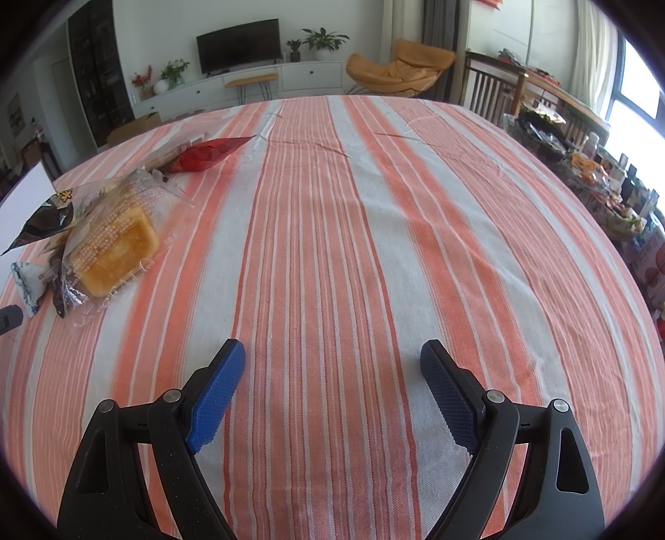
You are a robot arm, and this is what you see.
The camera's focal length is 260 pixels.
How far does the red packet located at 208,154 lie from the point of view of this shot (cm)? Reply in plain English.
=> The depth of the red packet located at 208,154 is 18.1 cm.
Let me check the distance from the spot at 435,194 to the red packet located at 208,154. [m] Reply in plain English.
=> The distance of the spot at 435,194 from the red packet located at 208,154 is about 0.193 m.
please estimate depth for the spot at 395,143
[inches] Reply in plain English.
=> Along the camera's viewing axis, the spot at 395,143 is 10.1 in out.
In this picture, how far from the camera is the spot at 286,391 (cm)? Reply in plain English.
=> Measured from the camera, the spot at 286,391 is 10.5 cm away.
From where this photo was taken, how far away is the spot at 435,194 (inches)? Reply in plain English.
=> The spot at 435,194 lies at roughly 7.6 in from the camera.
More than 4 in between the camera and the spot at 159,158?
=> Yes
